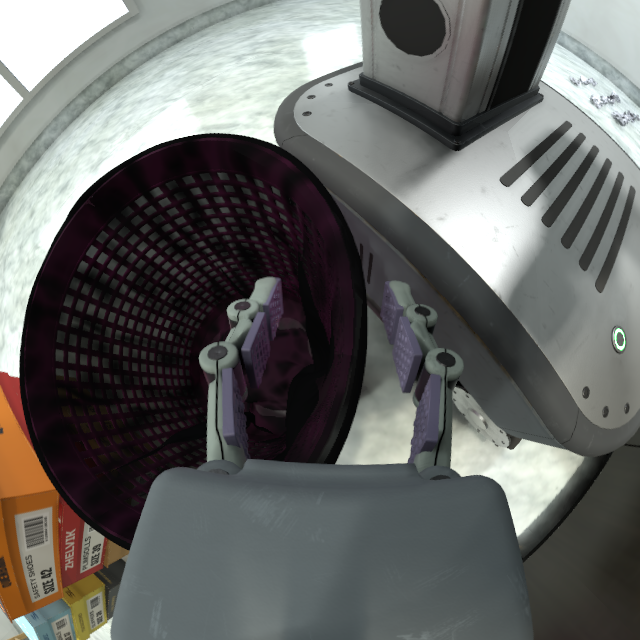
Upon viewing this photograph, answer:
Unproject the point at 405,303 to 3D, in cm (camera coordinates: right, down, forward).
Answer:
(4.0, -0.8, 12.5)

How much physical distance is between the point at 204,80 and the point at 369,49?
942mm

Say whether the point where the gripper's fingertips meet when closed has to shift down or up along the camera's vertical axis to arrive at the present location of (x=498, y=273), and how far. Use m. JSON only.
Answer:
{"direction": "up", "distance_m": 0.025}

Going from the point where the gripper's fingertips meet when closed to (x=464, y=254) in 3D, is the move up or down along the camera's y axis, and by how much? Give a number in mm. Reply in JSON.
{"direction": "up", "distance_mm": 37}

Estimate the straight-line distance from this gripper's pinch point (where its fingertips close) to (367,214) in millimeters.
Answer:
81

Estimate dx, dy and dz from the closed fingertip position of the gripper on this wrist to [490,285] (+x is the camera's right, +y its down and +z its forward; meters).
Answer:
(0.097, -0.017, 0.006)

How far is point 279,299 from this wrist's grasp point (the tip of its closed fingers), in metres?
0.031

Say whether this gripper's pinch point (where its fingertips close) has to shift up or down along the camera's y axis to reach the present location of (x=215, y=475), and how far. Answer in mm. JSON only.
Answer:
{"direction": "down", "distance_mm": 35}

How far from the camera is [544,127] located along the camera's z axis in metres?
0.174

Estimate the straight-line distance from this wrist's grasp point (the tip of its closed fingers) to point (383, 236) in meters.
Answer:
0.074

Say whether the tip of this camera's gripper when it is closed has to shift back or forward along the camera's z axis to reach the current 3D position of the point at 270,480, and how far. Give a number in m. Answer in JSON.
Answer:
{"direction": "back", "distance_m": 0.091}

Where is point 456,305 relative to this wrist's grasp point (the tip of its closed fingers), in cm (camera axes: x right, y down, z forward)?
(7.8, -0.5, 1.7)

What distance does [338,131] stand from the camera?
19.0 centimetres

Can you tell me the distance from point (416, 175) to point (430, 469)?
183mm

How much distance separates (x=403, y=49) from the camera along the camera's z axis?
13.2cm

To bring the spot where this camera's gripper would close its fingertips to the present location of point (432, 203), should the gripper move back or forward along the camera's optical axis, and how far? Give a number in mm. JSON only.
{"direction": "forward", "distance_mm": 24}

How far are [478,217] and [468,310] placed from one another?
0.216 feet

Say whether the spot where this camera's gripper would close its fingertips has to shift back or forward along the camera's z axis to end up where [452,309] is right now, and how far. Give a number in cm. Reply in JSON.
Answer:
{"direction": "forward", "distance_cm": 2.8}

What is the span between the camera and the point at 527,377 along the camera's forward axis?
0.439 ft

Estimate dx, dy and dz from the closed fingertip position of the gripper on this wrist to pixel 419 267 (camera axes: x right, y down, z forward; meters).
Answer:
(0.057, -0.029, 0.026)
